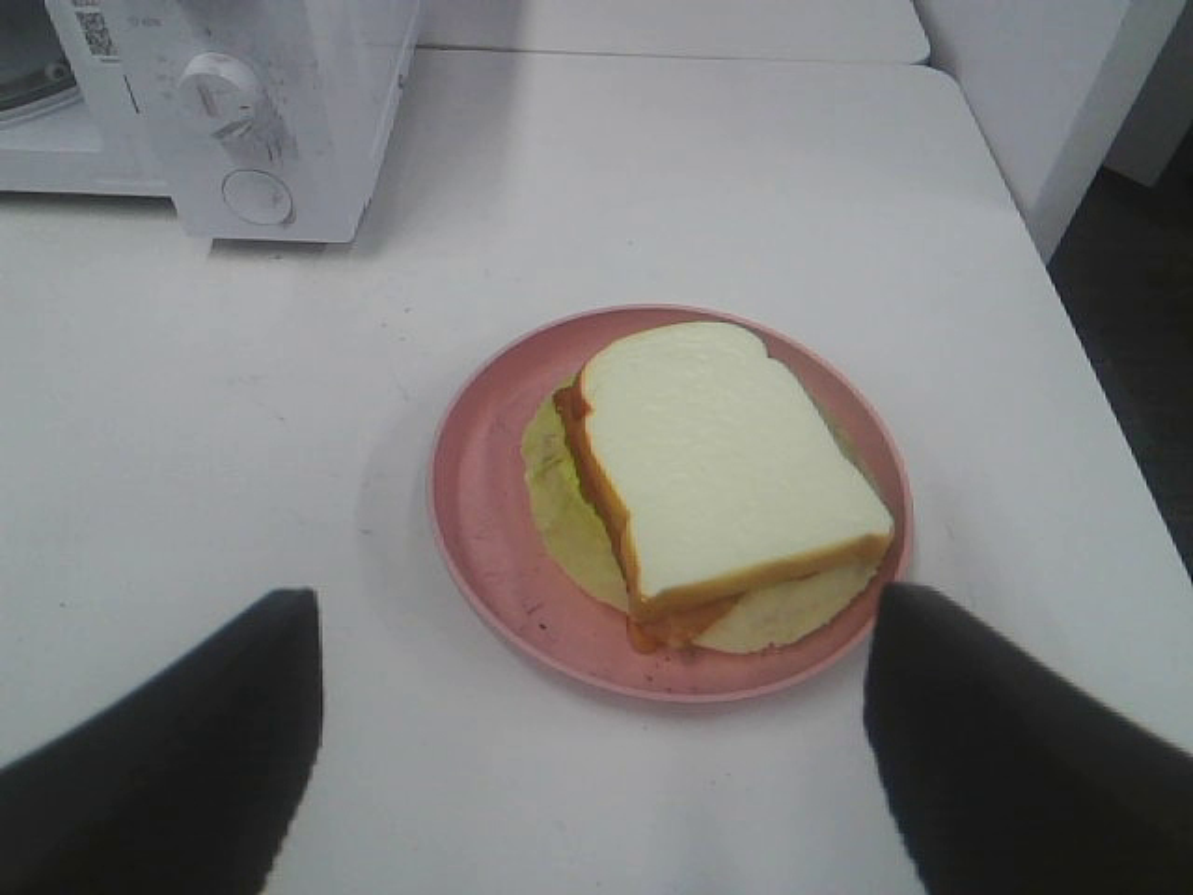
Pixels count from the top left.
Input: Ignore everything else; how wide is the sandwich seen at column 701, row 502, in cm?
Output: Around 12.5 cm across.
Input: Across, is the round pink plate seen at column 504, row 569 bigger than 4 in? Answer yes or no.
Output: Yes
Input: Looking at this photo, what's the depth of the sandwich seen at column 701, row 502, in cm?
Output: I'd say 36.7 cm.
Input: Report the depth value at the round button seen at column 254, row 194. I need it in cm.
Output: Roughly 49.0 cm from the viewpoint.
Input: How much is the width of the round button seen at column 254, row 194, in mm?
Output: Looks like 35 mm.
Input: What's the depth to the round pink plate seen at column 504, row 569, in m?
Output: It's roughly 0.398 m from the lens.
